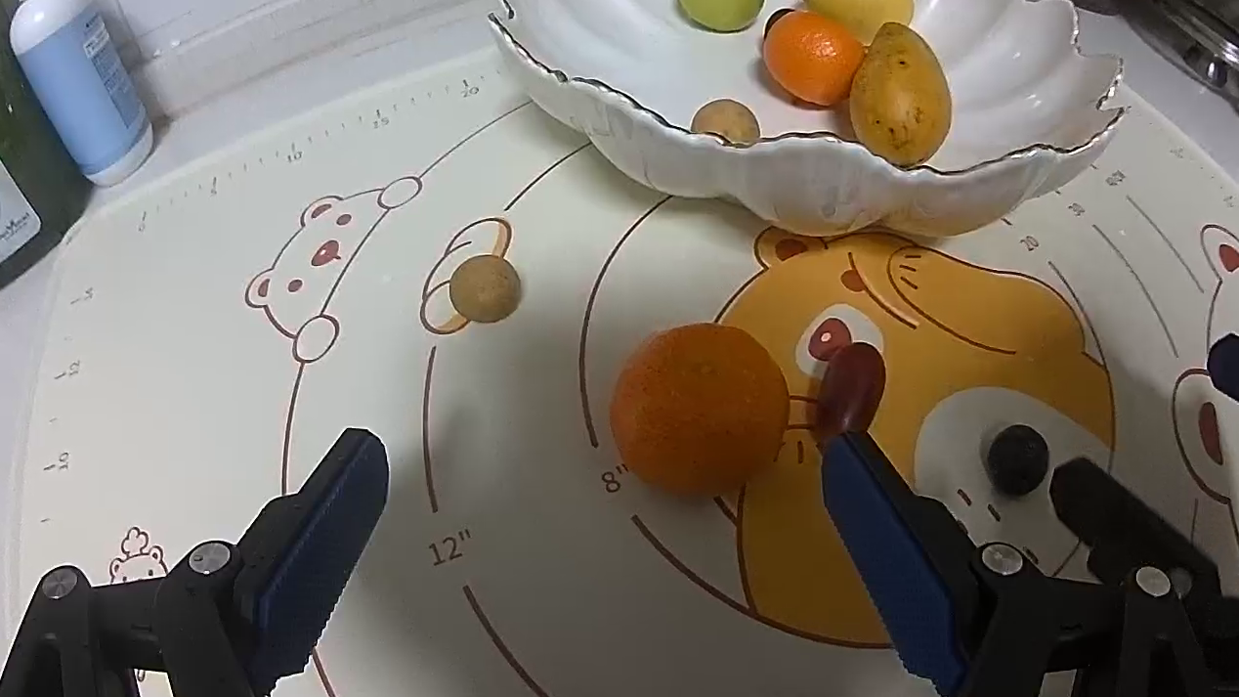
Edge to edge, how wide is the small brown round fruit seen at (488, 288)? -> 2.3 centimeters
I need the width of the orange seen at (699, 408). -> 4.5 centimeters
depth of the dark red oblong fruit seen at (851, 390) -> 15.6 centimeters
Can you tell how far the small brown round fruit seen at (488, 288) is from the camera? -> 18.8 centimeters
